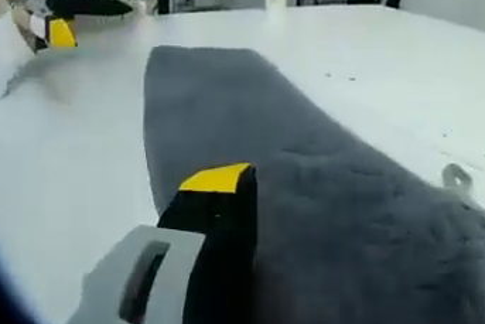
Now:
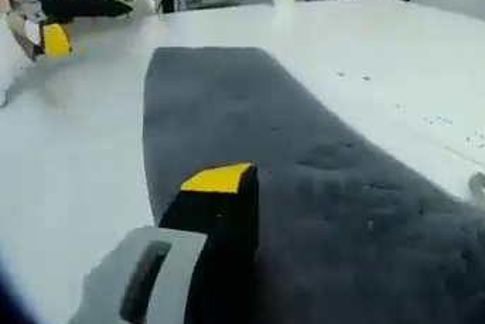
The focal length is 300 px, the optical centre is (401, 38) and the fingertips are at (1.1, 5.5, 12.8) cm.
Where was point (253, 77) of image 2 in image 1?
[246, 77]
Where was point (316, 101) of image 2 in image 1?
[307, 101]
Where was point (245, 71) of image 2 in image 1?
[238, 71]
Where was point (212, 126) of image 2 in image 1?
[209, 123]
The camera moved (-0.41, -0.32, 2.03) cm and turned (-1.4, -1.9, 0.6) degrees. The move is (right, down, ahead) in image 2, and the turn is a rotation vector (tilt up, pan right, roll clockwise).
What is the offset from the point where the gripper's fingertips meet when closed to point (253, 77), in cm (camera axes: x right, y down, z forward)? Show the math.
Same point in image 1: (246, 77)
Lens distortion: too large to triangulate
Depth by eye ≈ 29.9 cm
Right of the camera ≈ -16.2 cm
Down from the camera ≈ 4.2 cm
From the fingertips = (right, down, depth) - fingertips = (-16.2, 4.2, 29.9) - (1.1, 5.5, 12.8) = (-17.3, -1.3, 17.1) cm
Between the fingers? no
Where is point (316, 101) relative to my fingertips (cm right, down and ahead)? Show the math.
Same point in image 1: (307, 101)
Lens distortion: small
With the camera's turn undone = (307, 101) rotated by (1.4, 1.9, -0.6) degrees = (319, 94)
Shift in y = 94 - 101 = -7 px, too small to triangulate
Depth by eye ≈ 27.7 cm
Right of the camera ≈ -8.2 cm
Down from the camera ≈ 6.0 cm
From the fingertips = (right, down, depth) - fingertips = (-8.2, 6.0, 27.7) - (1.1, 5.5, 12.8) = (-9.3, 0.5, 14.9) cm
Between the fingers? no
